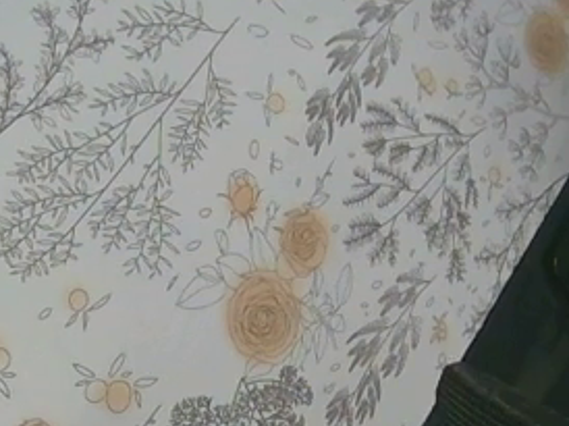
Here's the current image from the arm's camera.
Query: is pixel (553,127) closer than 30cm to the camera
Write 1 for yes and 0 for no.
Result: 0
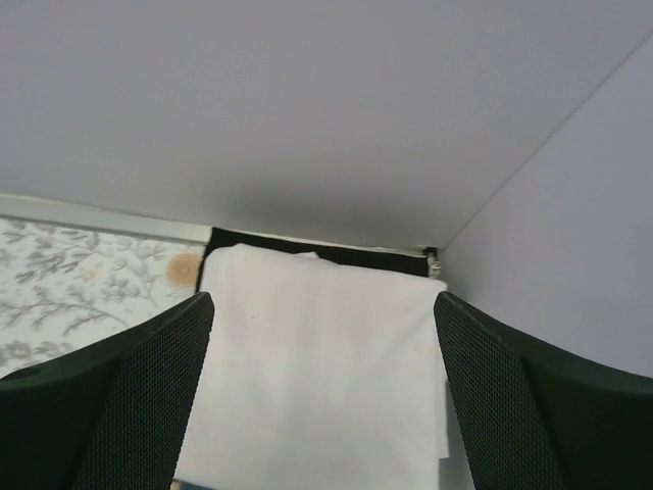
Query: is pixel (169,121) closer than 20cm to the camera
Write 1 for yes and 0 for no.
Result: 0
